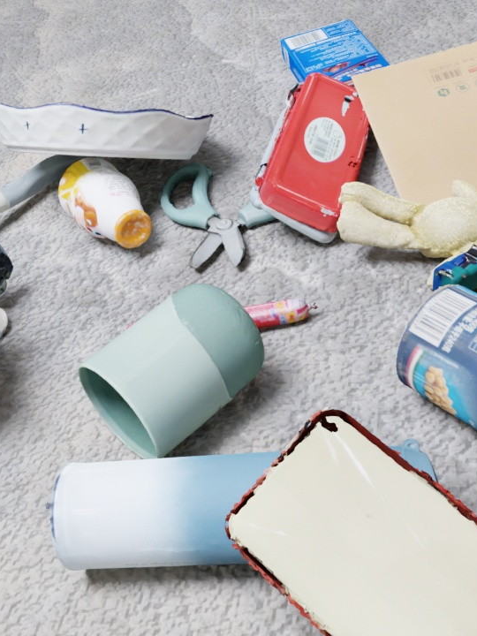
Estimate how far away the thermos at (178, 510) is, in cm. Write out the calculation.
Edges: (56, 475), (270, 465)
Physical size across the view ≈ 12.3 cm
Apparent size = sqrt((270 - 56)^2 + (475 - 465)^2) = 214 px
Focal length ≈ 810 px
Distance = focal length * physical size / apparent size = 810 * 12.3 / 214 = 46.6 cm
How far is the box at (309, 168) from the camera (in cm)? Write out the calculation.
Edges: (342, 82), (288, 226)
Physical size across the view ≈ 13.7 cm
Apparent size = sqrt((342 - 288)^2 + (226 - 82)^2) = 154 px
Distance = focal length * physical size / apparent size = 810 * 13.7 / 154 = 72.1 cm
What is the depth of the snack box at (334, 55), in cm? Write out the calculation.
Edges: (288, 68), (372, 44)
Physical size across the view ≈ 9.3 cm
Apparent size = sqrt((372 - 288)^2 + (68 - 44)^2) = 87 px
Distance = focal length * physical size / apparent size = 810 * 9.3 / 87 = 86.6 cm
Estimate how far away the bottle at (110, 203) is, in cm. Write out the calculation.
Edges: (71, 165), (141, 245)
Physical size across the view ≈ 9.6 cm
Apparent size = sqrt((141 - 71)^2 + (245 - 165)^2) = 106 px
Distance = focal length * physical size / apparent size = 810 * 9.6 / 106 = 73.4 cm
